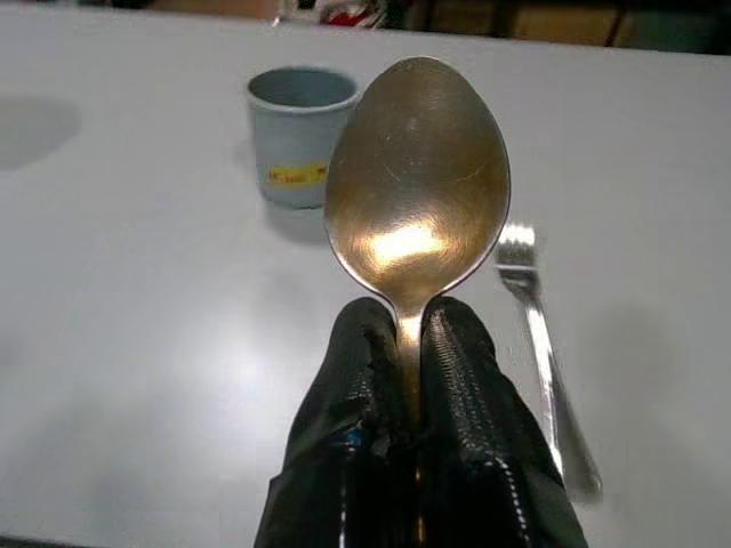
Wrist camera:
The distance between the lens and the fork at (547,344) is 0.26 m.
Measured from the camera, the spot at pixel (450,107) is 0.12 m away.
The camera's distance to the spoon at (417,171) comes out to 0.12 m.
The distance between the lens and the spot at pixel (259,214) is 0.33 m.
The camera's distance to the spot at pixel (688,450) comes out to 0.22 m.
